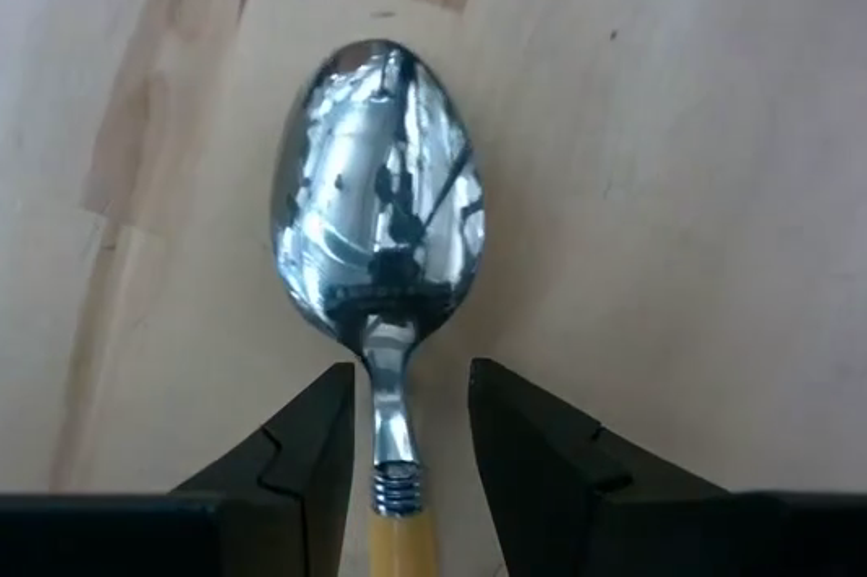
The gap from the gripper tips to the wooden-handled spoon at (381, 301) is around 2.3cm.
